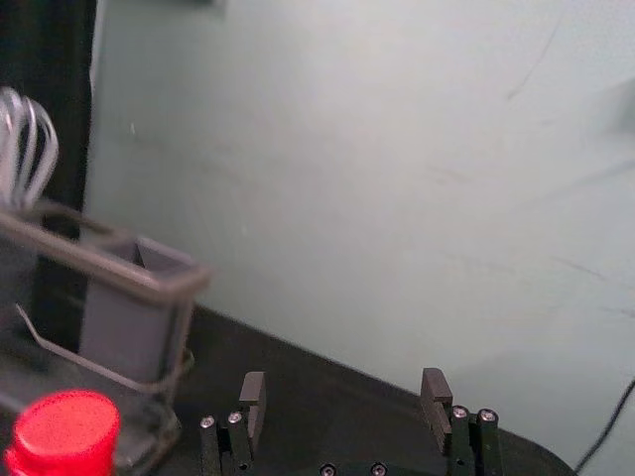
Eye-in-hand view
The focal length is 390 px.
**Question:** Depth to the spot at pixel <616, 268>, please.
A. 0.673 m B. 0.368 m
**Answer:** A

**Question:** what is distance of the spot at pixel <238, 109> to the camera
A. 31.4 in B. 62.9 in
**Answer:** A

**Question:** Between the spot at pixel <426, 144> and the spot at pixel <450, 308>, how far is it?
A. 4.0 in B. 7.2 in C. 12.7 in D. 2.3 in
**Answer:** C

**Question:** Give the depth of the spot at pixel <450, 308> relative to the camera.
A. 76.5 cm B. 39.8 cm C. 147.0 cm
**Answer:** A

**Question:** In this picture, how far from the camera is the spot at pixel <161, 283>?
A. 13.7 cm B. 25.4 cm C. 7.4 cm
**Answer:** B

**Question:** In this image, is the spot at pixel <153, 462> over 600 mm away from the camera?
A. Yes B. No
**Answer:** B

